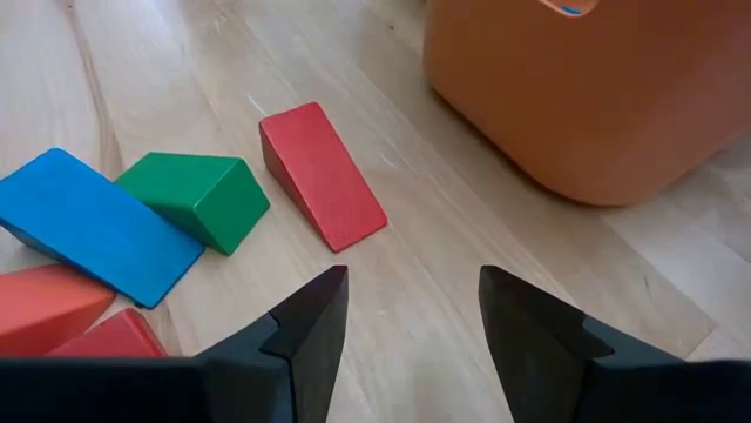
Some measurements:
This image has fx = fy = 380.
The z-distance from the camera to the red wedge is six inches.
